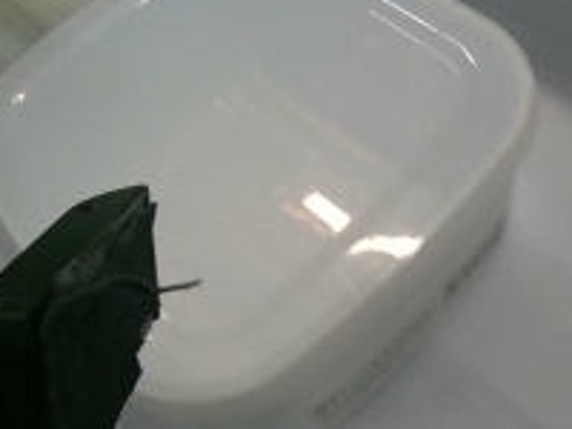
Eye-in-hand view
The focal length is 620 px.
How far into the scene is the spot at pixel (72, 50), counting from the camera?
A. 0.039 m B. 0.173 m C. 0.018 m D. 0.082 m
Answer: B
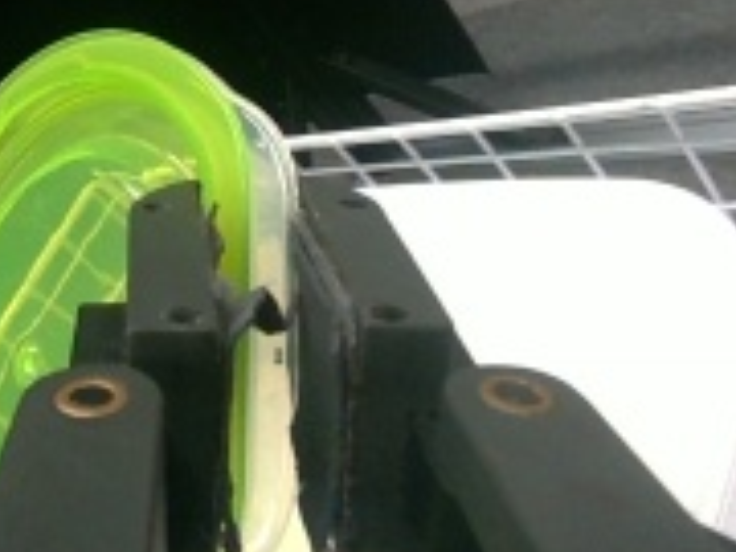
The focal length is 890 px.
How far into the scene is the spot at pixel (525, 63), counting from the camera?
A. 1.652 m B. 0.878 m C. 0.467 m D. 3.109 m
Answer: A
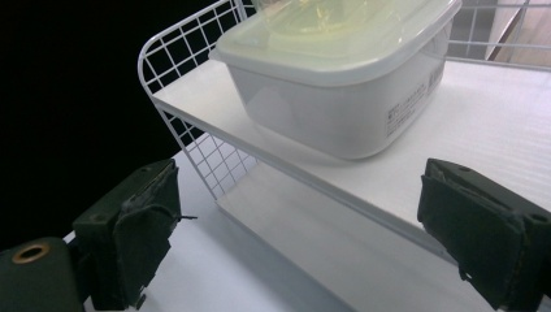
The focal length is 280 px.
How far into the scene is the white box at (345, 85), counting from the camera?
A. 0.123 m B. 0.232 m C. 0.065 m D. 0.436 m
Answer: A
